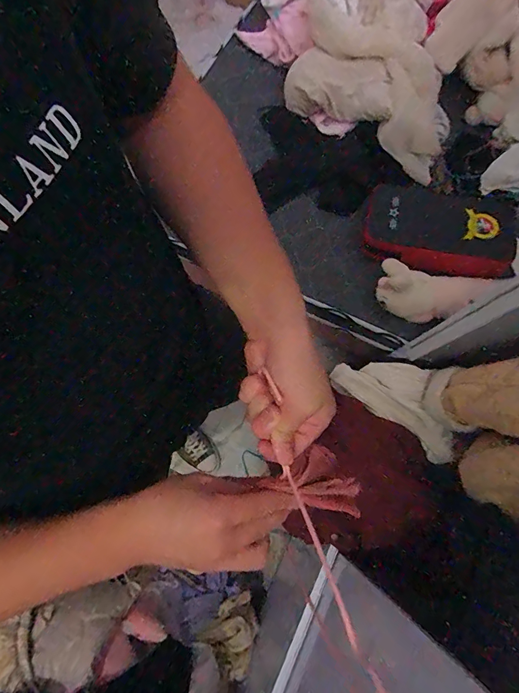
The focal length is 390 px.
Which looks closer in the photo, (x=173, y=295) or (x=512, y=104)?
(x=173, y=295)

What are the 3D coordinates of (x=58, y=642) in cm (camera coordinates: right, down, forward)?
(-36.3, 53.4, 69.8)

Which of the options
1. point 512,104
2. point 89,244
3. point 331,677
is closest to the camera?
point 89,244

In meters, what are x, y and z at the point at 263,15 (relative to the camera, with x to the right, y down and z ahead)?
(0.013, -1.005, 1.177)

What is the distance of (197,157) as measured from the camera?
0.35 metres

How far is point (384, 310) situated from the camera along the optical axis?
995mm

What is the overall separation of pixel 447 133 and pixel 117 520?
46.56 inches

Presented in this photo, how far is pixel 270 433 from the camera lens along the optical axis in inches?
13.71

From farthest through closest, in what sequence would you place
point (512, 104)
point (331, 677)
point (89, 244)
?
point (512, 104) > point (331, 677) > point (89, 244)

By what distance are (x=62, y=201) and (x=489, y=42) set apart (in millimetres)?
1187

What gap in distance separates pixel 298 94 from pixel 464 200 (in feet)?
1.78

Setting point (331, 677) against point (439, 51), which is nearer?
point (331, 677)

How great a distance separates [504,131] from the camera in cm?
104.2

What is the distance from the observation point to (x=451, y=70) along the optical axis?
3.454 feet

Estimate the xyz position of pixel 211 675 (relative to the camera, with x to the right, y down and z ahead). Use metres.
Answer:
(-0.098, 0.673, 0.793)

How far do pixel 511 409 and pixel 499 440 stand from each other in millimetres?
69

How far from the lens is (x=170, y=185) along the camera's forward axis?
1.152 ft

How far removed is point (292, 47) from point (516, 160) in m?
0.71

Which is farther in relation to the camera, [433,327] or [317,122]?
[317,122]

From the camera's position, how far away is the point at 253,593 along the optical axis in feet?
3.18

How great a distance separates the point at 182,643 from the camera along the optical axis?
2.650ft

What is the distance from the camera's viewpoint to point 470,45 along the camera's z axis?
3.310ft

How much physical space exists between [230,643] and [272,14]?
167.6cm
